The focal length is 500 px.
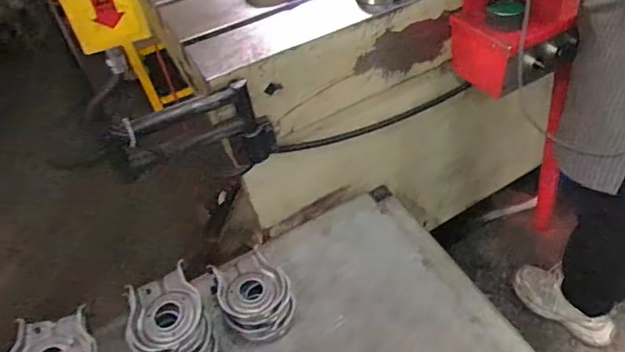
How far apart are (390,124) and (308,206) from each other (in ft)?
0.82

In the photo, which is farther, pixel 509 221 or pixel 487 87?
pixel 509 221

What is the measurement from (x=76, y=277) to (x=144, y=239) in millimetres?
110

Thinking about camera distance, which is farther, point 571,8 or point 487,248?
point 487,248

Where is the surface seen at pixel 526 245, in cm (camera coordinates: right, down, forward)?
(60.2, 19.6, 135.3)

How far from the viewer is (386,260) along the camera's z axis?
91.1 centimetres

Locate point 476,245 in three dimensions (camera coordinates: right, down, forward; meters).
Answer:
(0.471, 0.198, 1.396)

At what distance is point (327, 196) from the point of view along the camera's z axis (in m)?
1.08

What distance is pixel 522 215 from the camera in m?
1.36

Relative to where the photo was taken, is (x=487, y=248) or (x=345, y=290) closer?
(x=345, y=290)

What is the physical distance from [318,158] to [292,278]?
0.804 ft

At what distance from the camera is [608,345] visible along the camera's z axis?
1.11 meters

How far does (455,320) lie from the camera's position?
2.610ft

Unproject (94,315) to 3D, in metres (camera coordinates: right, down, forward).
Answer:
(-0.363, 0.233, 0.920)

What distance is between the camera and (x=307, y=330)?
0.85 metres

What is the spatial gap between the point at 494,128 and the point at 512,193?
23.2 centimetres

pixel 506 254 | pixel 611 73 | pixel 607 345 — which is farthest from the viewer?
pixel 506 254

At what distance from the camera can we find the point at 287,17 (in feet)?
2.92

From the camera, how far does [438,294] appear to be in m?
0.83

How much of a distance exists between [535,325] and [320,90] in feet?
2.77

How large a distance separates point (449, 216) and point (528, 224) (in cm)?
22.8

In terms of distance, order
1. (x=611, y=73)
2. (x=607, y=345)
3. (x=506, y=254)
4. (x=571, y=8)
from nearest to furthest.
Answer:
1. (x=611, y=73)
2. (x=571, y=8)
3. (x=607, y=345)
4. (x=506, y=254)

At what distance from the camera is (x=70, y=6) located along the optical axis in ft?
1.78
